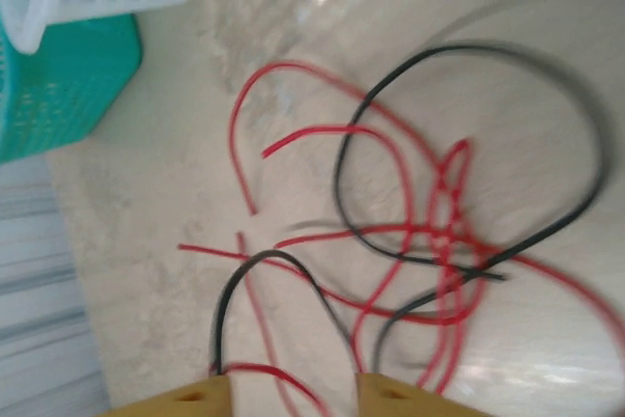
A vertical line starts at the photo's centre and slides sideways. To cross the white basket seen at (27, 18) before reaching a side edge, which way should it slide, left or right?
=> Left.
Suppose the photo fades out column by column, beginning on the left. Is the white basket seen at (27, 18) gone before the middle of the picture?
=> Yes.
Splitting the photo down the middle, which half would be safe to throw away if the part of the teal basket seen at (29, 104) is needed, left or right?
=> Right.
